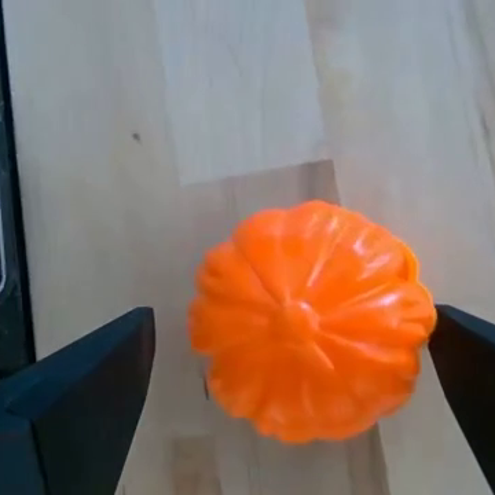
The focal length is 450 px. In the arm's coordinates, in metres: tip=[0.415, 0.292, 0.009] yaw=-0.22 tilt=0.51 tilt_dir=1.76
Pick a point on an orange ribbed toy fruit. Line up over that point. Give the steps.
Orange ribbed toy fruit: pixel (311, 316)
Where the gripper would land: (294, 325)
Offset right in the picture: about 0.005 m
Offset up in the picture: about 0.003 m
Picture right, in the arm's axes = (cos(yaw), sin(yaw)) = (cos(-0.22), sin(-0.22)) = (0.976, -0.218)
Picture up, in the arm's axes = (-sin(yaw), cos(yaw)) = (0.218, 0.976)
Move = offset right * picture right + offset up * picture up = 0.005 * (0.976, -0.218) + 0.003 * (0.218, 0.976) = (0.006, 0.002) m
Target = tip + move = (0.415, 0.292) + (0.006, 0.002) = (0.421, 0.294) m
Length of the move = sqrt(0.006^2 + 0.002^2) = 0.006 m
Lined up to begin with (within 0.02 m)? 0.006 < 0.02, so yes
